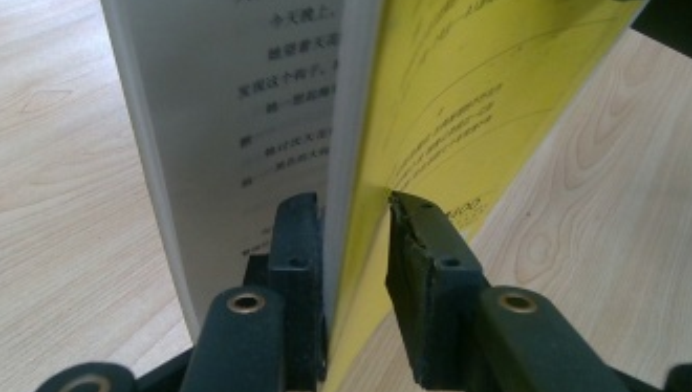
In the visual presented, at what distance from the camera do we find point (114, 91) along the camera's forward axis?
0.28m

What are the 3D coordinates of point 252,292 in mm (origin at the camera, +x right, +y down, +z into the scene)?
(-15, 16, 73)

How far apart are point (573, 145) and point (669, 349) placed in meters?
0.15

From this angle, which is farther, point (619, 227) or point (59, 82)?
point (619, 227)

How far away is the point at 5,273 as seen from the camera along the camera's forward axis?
0.19m

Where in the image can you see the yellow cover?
[472,89]

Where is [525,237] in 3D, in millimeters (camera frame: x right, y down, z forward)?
(109, 26, 289)

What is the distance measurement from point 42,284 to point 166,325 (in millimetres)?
61

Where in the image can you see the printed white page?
(252,89)

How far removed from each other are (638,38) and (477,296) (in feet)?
1.79

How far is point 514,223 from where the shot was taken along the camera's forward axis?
0.967 ft

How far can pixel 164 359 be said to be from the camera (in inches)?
7.50

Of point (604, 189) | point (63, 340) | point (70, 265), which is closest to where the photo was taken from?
point (63, 340)

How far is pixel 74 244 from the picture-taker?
21.1 cm

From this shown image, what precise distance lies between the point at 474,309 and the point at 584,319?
0.738 feet

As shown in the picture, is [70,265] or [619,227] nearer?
[70,265]

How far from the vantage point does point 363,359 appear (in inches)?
8.47

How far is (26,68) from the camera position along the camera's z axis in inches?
10.70

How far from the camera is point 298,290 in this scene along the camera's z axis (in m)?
0.08
